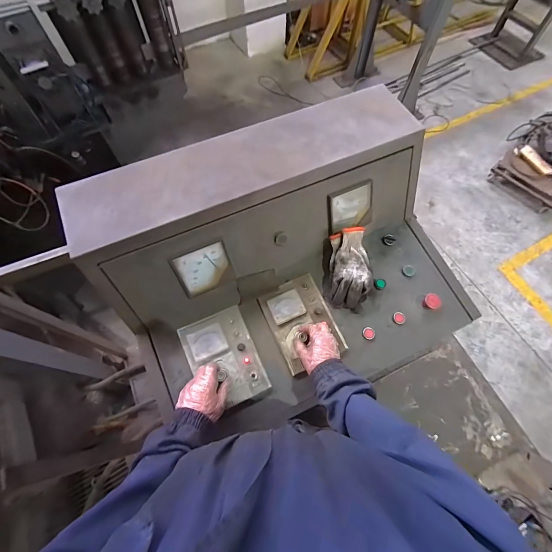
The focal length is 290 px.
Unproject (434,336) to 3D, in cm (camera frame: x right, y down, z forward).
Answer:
(42.5, 16.3, 79.2)

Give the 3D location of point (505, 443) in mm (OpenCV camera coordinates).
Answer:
(1032, 754, 1325)

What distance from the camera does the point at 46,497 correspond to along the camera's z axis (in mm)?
829

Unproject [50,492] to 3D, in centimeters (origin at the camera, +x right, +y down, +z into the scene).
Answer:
(-64.0, 61.4, 83.8)

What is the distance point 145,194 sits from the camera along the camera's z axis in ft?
1.80

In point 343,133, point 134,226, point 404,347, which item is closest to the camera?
point 134,226

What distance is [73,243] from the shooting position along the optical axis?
19.90 inches

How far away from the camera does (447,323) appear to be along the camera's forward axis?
0.79 meters

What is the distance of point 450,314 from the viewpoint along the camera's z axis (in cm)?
78.9

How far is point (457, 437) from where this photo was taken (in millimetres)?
1330

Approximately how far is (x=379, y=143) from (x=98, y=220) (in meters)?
0.60

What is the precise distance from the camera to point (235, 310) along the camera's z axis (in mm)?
689

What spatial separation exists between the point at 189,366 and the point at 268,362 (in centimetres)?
17.6

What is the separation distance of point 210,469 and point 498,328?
8.240ft

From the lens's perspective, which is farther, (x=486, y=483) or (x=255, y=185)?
(x=486, y=483)

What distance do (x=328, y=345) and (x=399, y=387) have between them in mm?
1019

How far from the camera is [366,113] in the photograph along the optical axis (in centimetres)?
71.6

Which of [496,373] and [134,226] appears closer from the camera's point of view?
[134,226]

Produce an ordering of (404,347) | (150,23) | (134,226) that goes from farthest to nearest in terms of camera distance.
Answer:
(150,23), (404,347), (134,226)

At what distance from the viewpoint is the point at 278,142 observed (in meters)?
0.65

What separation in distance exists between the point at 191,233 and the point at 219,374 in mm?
298

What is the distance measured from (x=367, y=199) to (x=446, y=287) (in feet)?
1.03

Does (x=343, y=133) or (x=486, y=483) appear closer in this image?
(x=343, y=133)
